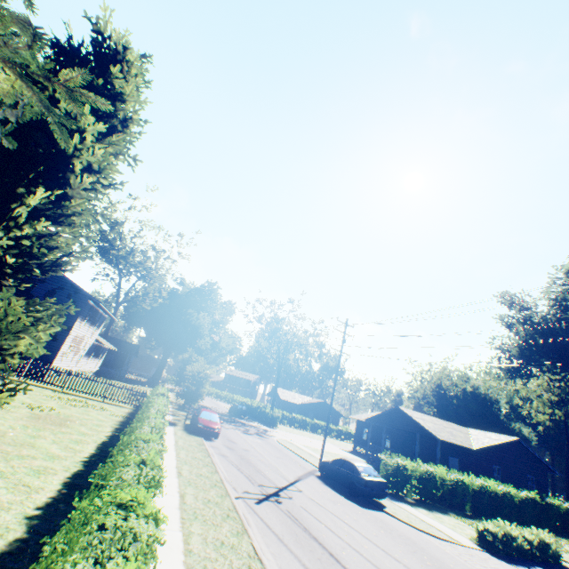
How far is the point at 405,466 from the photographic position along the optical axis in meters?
20.4

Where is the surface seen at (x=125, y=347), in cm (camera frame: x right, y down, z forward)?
(-2995, 1183, 5369)

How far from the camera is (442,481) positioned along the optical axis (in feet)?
69.1

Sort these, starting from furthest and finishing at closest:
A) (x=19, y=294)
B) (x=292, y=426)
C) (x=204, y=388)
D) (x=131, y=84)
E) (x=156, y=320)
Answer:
1. (x=156, y=320)
2. (x=292, y=426)
3. (x=19, y=294)
4. (x=204, y=388)
5. (x=131, y=84)

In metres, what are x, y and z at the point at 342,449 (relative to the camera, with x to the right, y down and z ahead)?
(8.25, 23.35, 40.28)

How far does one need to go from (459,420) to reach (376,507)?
175 feet

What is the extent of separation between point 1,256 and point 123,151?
21.2 feet

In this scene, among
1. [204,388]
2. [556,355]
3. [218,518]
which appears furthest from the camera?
[556,355]

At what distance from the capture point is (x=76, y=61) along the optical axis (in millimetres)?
11586

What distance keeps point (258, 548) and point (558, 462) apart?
96.2 metres

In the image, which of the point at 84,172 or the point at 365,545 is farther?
the point at 84,172

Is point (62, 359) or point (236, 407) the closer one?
point (62, 359)

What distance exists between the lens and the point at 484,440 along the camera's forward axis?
29297 mm

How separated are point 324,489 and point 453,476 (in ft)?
40.0

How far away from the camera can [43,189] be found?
9523mm

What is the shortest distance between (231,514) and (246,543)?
67.0 inches

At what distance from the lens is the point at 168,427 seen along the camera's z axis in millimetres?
20047

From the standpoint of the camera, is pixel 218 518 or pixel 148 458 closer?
pixel 148 458

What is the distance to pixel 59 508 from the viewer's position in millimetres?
6941

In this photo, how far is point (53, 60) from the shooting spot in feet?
36.5

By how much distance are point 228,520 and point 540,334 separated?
54739 millimetres

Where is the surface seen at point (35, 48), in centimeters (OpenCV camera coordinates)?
(-401, -380, 458)

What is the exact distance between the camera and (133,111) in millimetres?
14000
